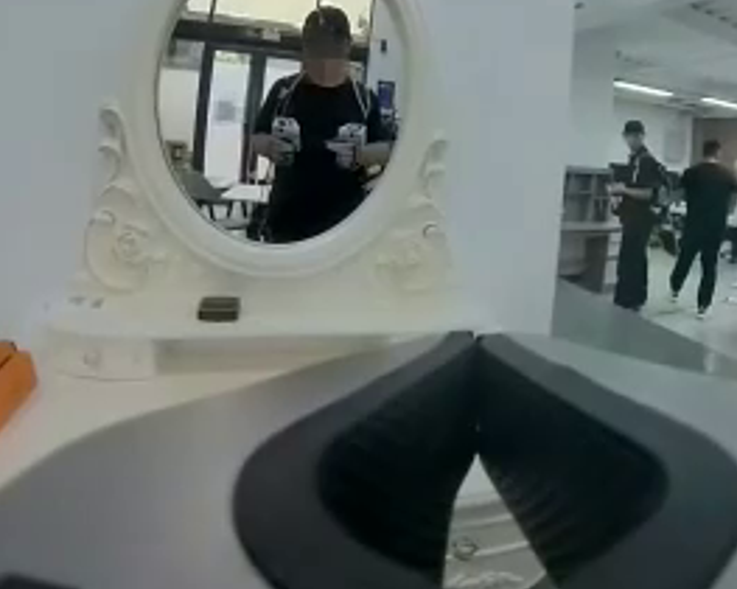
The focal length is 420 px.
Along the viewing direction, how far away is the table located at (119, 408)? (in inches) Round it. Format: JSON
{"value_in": 25}
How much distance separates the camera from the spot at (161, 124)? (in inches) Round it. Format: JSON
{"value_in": 27}
